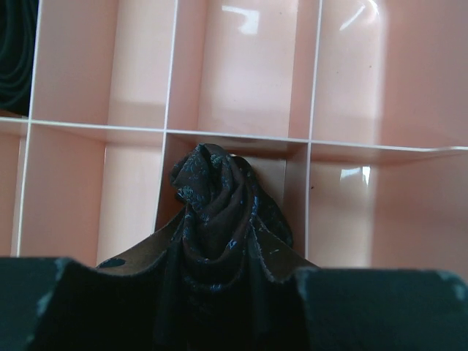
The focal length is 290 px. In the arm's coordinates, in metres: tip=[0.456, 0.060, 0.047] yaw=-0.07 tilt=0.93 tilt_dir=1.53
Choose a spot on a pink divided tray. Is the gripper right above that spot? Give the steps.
Pink divided tray: pixel (241, 88)
Going straight down, the gripper lands at: (221, 211)
Offset right in the image: about 0.010 m
Offset up in the image: about 0.077 m
Image right, in the arm's axes = (cos(yaw), sin(yaw)) = (cos(-0.07), sin(-0.07)) = (0.998, -0.070)
Image up, in the arm's axes = (-sin(yaw), cos(yaw)) = (0.070, 0.998)
Move = offset right * image right + offset up * image up = 0.010 * (0.998, -0.070) + 0.077 * (0.070, 0.998) = (0.015, 0.076) m
Target = tip + move = (0.456, 0.060) + (0.015, 0.076) = (0.471, 0.136) m
Length of the move = sqrt(0.015^2 + 0.076^2) = 0.077 m
Lined up (within 0.02 m)? 0.077 >= 0.02, so no
